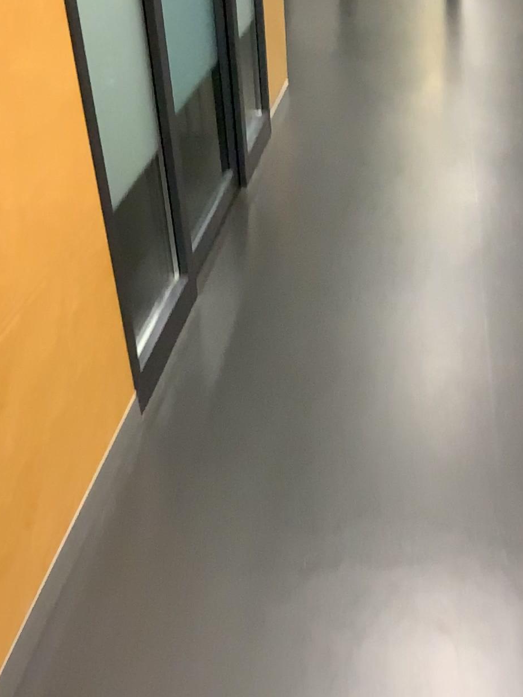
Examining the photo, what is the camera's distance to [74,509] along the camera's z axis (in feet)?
6.22

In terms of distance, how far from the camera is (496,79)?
445 cm

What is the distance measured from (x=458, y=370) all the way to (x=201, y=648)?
107 centimetres

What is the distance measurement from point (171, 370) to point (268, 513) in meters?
0.69

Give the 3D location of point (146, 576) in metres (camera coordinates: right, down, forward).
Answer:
(-0.23, 0.46, 1.81)

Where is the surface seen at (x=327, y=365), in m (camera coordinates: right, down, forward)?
(0.18, 0.05, 2.41)

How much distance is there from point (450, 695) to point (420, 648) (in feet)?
0.36

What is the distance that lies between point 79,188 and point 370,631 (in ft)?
3.46

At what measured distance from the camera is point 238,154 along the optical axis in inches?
150

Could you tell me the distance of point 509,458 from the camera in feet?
6.69

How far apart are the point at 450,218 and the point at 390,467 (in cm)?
142

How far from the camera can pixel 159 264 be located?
2456mm

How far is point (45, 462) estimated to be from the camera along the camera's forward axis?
67.8 inches

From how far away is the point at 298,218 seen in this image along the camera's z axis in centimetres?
331

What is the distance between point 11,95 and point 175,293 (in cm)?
123

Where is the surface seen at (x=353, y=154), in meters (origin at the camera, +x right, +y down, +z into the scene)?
(0.38, -0.81, 3.77)

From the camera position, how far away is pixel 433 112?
4113mm

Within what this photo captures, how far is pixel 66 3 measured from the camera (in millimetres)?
1842
